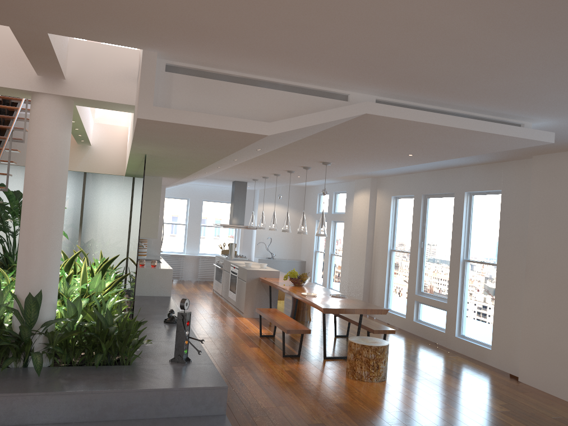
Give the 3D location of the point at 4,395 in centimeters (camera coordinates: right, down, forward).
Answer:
(-190, 124, 338)

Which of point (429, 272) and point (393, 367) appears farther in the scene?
point (429, 272)

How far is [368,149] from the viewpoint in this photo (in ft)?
17.5

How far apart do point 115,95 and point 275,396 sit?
3.12 m

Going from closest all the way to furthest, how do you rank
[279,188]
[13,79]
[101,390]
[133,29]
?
[133,29], [101,390], [13,79], [279,188]

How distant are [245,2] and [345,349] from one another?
17.8 feet

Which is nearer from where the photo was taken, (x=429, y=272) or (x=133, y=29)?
(x=133, y=29)

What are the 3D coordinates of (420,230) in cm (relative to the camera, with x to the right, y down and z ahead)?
(229, 29, 834)

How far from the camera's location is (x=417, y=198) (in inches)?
334

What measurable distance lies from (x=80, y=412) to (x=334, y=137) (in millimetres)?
3137

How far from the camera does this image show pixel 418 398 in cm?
503

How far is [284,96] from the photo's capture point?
11.9 feet

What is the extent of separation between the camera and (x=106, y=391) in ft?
11.8

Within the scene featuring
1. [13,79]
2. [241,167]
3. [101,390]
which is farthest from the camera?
[241,167]

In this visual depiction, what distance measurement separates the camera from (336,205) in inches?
464

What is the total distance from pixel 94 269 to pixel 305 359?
11.5 feet

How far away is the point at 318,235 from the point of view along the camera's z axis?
6.57 meters

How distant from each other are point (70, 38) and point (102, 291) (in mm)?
2667

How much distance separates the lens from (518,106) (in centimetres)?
385

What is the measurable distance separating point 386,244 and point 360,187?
1487mm

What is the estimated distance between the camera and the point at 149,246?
1029 cm

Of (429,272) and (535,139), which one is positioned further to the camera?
(429,272)

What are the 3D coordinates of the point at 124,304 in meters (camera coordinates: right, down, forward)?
(-1.70, 0.97, 5.30)
